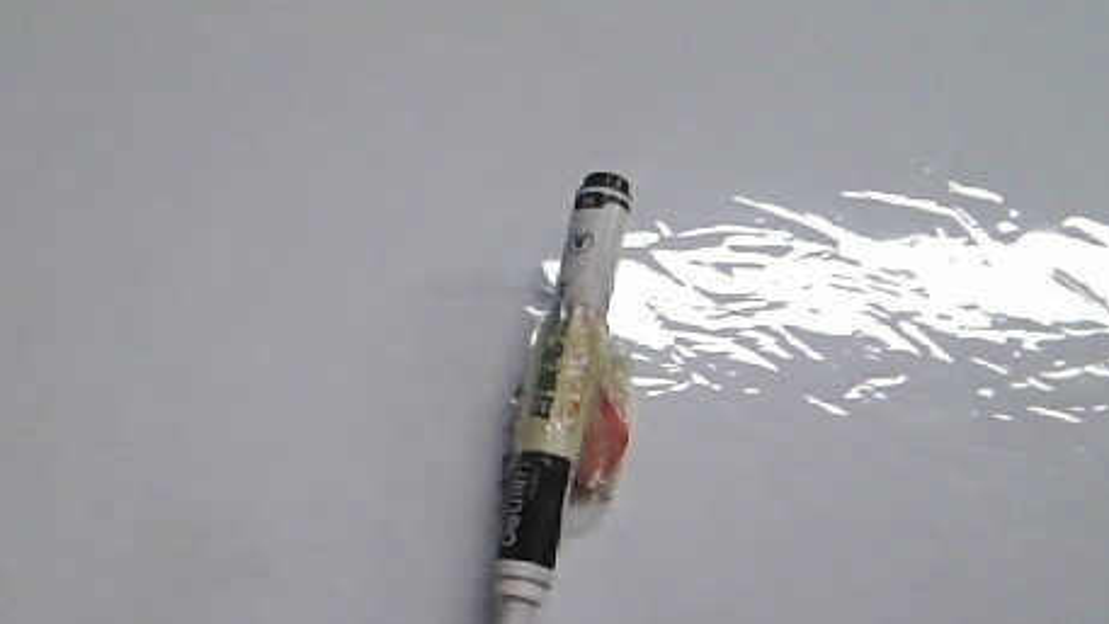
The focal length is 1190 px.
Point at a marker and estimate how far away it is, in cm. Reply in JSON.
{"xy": [552, 416], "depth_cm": 29.5}
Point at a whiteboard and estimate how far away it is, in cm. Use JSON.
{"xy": [98, 278], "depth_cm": 33.8}
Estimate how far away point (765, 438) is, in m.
0.319
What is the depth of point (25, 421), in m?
0.323
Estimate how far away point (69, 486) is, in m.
0.316
